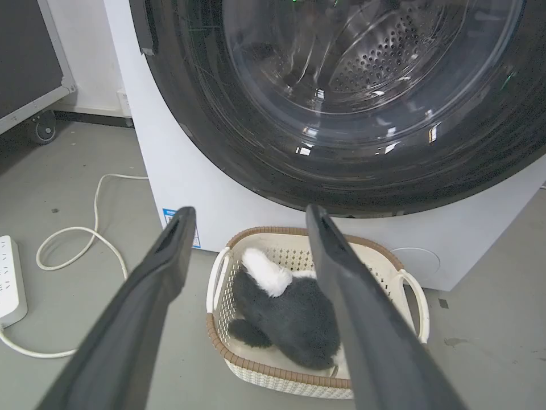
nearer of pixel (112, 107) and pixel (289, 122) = pixel (289, 122)
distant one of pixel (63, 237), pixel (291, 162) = pixel (63, 237)
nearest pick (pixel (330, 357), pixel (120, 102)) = pixel (330, 357)
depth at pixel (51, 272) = 0.583 metres
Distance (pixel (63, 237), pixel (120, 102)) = 0.596 metres
